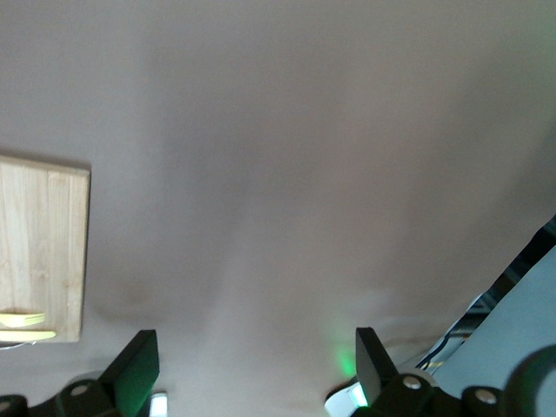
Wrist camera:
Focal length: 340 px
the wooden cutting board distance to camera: 0.40 m.
